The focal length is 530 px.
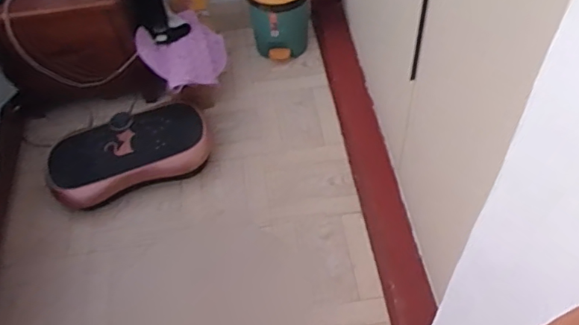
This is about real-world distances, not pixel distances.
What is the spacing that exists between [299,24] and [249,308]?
3.594ft

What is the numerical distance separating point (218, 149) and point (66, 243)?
0.600 m

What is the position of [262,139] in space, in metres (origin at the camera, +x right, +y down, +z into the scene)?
(-0.101, -0.087, 1.949)

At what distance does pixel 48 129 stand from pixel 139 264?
2.338 feet

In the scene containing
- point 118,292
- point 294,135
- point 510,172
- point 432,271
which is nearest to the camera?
point 510,172

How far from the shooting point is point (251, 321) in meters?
1.611

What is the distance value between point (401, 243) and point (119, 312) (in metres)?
0.924

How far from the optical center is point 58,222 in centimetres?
179.2

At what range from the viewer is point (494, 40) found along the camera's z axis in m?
1.253

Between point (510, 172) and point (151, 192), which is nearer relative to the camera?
point (510, 172)

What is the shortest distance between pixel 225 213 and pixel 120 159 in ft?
1.353

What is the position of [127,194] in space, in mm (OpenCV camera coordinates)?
(-564, 110, 1827)

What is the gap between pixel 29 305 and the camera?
165.4 centimetres

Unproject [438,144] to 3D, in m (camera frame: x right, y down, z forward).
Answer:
(0.426, -0.050, 1.506)

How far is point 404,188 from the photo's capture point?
5.397 feet

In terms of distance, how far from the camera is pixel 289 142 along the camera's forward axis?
1.934 m

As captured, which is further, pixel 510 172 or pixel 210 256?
pixel 210 256

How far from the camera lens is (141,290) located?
5.648 ft

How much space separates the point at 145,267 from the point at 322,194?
644mm

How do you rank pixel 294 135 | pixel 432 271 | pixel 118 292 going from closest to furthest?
pixel 432 271
pixel 118 292
pixel 294 135

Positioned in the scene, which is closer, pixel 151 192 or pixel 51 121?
pixel 151 192

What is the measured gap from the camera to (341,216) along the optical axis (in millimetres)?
1740

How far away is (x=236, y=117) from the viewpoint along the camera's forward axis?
78.85 inches
